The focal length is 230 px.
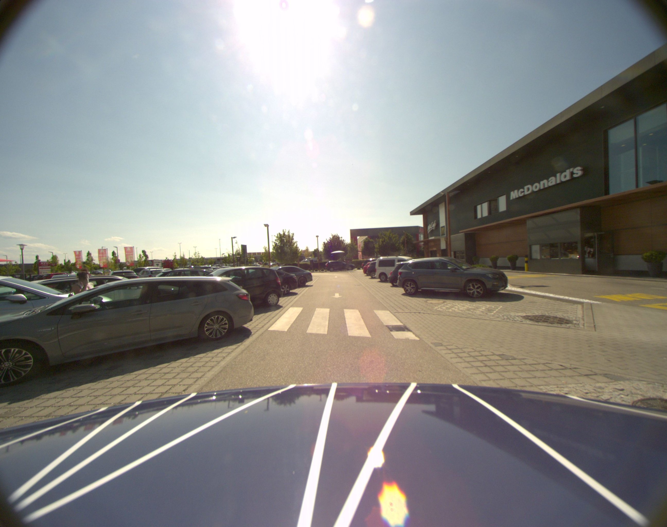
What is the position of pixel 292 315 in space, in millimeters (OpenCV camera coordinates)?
(-1434, 1671, 7888)

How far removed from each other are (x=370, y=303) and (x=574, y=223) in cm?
1337

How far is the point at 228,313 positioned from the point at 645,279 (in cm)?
1779

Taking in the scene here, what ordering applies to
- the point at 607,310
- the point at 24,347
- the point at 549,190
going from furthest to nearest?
1. the point at 549,190
2. the point at 607,310
3. the point at 24,347

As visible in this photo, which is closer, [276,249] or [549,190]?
[549,190]

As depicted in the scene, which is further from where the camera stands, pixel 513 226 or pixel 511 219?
pixel 513 226

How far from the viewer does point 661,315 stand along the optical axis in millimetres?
5977

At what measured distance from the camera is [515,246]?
767 inches

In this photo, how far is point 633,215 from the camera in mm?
11645

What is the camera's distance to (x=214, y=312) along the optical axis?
505 cm

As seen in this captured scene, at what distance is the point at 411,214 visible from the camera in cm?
3992

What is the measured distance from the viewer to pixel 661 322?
524cm

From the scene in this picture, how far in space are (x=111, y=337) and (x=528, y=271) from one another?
2202cm

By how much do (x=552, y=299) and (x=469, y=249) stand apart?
18.3 meters

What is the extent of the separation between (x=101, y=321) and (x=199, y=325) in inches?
57.7

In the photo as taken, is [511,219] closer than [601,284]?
No

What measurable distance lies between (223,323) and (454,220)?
99.4 ft

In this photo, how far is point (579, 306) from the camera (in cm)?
675

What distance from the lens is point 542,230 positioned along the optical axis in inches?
611

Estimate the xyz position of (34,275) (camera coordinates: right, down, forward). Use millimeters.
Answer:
(-29489, 955, 22969)

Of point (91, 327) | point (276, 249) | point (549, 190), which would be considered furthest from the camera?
point (276, 249)

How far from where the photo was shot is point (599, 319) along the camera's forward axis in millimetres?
5544

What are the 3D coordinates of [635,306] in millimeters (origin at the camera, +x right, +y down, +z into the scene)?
(8960, 1194, 6983)
